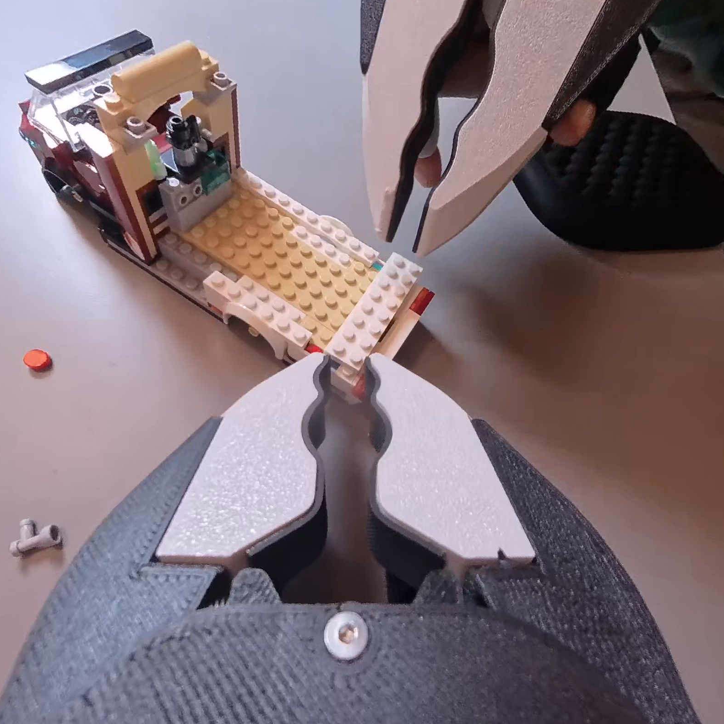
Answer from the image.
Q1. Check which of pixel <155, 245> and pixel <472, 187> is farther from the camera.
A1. Pixel <155, 245>

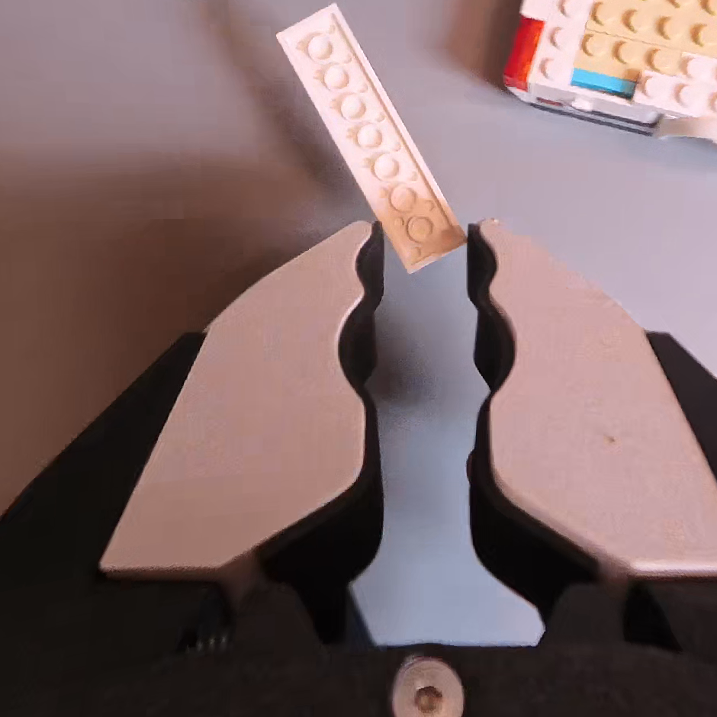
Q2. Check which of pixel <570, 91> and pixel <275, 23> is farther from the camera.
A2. Pixel <275, 23>

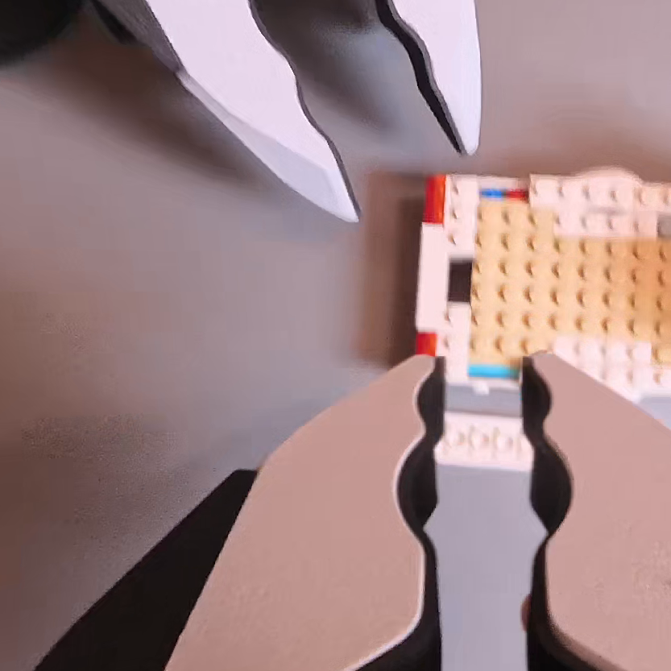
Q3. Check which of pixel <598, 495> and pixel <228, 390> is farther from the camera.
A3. Pixel <228, 390>

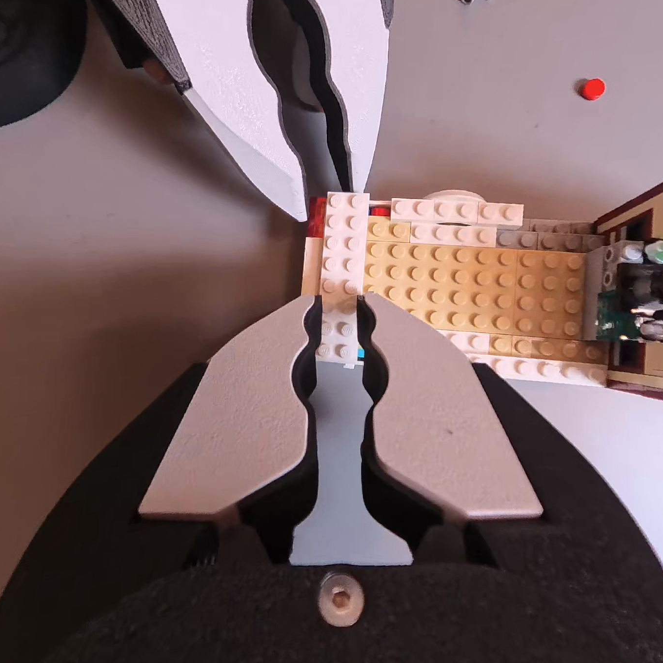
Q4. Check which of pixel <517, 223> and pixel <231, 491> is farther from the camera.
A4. Pixel <517, 223>

